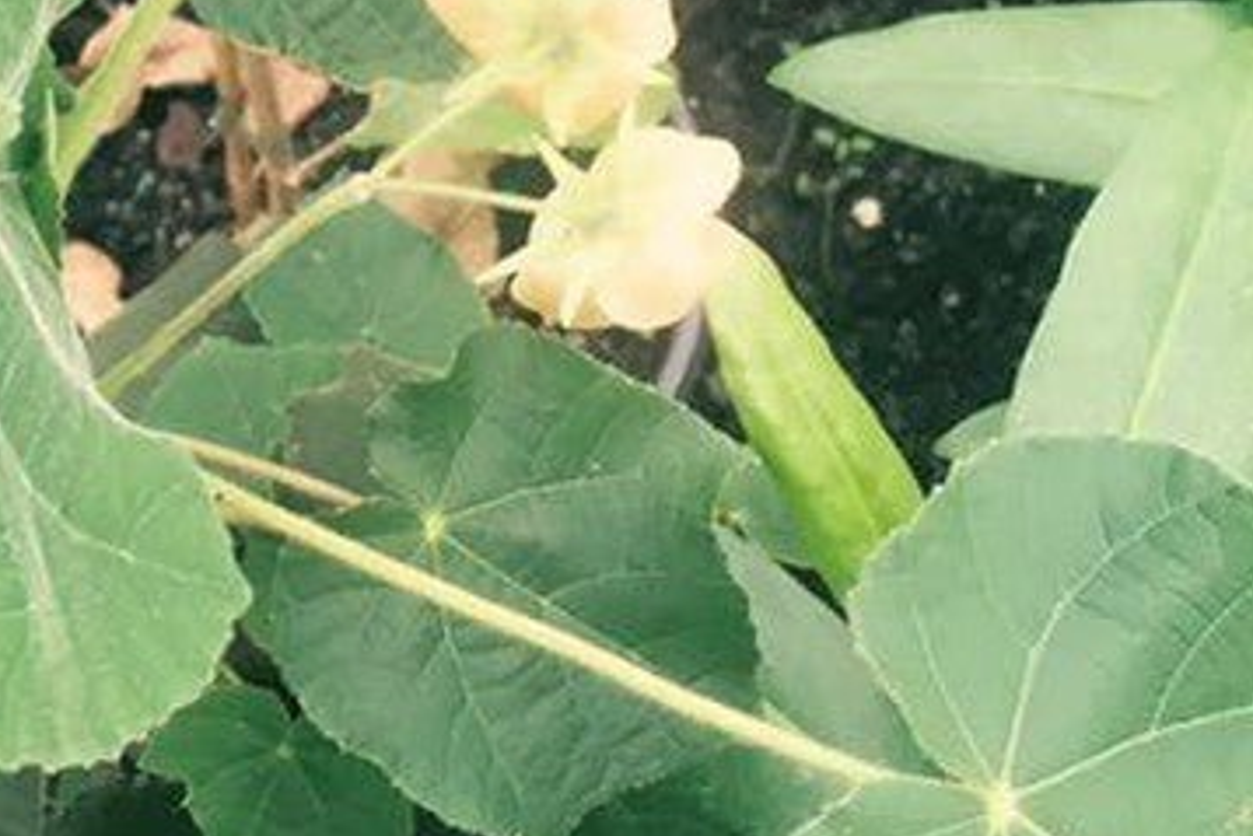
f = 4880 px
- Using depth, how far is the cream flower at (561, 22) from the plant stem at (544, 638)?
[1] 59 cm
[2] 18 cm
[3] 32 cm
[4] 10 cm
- 4
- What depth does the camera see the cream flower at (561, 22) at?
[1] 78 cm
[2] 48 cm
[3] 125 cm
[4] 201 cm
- 1
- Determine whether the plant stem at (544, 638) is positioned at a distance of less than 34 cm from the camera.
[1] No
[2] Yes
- 1
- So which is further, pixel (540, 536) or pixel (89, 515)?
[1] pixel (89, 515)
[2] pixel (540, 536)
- 2
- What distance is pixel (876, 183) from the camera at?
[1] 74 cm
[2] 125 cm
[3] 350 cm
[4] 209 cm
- 2
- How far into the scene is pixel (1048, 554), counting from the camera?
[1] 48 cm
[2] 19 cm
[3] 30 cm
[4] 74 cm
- 4
